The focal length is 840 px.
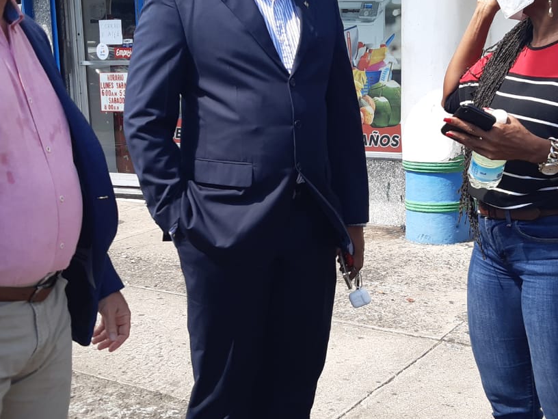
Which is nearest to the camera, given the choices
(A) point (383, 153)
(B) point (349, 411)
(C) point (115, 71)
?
(B) point (349, 411)

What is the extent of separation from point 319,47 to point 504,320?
1020 mm

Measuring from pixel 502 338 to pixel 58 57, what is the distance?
816 centimetres

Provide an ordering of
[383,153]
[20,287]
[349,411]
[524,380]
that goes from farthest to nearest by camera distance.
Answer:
1. [383,153]
2. [349,411]
3. [524,380]
4. [20,287]

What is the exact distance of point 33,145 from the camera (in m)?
1.95

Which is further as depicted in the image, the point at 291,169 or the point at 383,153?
the point at 383,153

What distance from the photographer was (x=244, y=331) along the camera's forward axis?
2600 millimetres

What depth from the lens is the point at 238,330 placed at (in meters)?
2.59

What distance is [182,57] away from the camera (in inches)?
101

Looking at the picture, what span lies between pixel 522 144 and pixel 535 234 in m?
0.29

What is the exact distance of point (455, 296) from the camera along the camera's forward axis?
17.7 feet

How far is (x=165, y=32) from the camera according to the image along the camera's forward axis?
2.54 m

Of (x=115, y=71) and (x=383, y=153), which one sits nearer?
(x=383, y=153)

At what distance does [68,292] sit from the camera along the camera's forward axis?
2273 millimetres

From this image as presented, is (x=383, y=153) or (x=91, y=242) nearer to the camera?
(x=91, y=242)

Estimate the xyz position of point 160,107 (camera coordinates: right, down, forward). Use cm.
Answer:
(-36, -31, 256)

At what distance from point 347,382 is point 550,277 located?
2.08 metres

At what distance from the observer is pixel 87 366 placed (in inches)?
179

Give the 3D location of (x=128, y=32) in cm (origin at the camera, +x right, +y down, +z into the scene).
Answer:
(-163, -193, 915)

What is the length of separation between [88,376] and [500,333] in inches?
103

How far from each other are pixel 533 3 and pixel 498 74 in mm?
227

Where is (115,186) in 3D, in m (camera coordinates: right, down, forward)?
(-1.86, -0.27, 9.62)

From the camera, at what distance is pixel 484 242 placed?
8.03 ft
